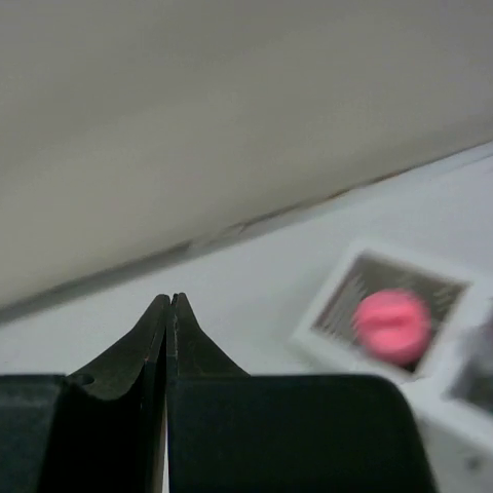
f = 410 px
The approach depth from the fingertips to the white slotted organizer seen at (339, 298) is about 9 centimetres.
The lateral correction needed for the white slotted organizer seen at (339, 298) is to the right.
